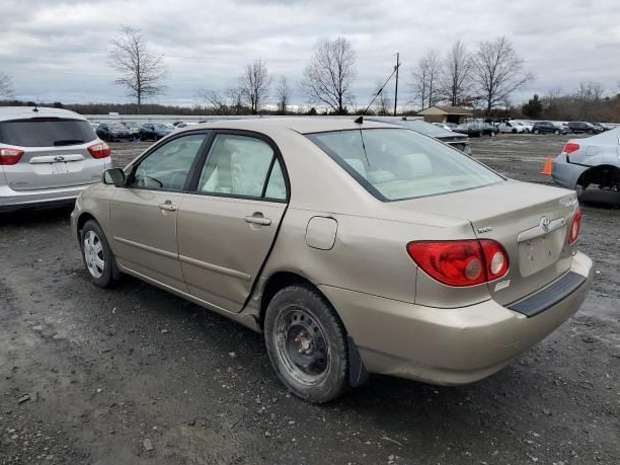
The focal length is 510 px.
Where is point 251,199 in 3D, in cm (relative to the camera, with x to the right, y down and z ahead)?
(-36, -21, 318)

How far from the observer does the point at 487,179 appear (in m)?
3.32

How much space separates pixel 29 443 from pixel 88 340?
1266 mm

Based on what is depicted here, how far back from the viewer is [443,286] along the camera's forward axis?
230cm

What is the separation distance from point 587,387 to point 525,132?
62716mm

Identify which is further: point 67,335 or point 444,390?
point 67,335

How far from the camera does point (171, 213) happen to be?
370 cm

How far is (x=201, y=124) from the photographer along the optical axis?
3.92 metres

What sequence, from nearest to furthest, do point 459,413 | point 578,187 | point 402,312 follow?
point 402,312 < point 459,413 < point 578,187

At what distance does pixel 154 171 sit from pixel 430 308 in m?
2.70

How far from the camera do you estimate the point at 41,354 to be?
3664 mm

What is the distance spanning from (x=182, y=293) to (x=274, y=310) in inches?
43.0

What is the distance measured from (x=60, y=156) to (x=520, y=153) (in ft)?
74.4

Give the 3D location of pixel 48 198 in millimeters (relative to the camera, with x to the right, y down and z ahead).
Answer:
(-3687, -485, 7237)

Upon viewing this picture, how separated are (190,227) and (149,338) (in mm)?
1013

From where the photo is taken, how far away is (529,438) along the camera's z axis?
265 cm

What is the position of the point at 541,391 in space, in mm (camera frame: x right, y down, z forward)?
(1401, 963, 3105)

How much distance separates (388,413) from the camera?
2895 mm

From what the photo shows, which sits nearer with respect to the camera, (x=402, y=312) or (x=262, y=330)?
(x=402, y=312)

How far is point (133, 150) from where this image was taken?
26.8 m

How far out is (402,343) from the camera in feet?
7.94

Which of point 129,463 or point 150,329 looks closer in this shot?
point 129,463

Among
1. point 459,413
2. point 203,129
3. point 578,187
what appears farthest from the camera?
point 578,187
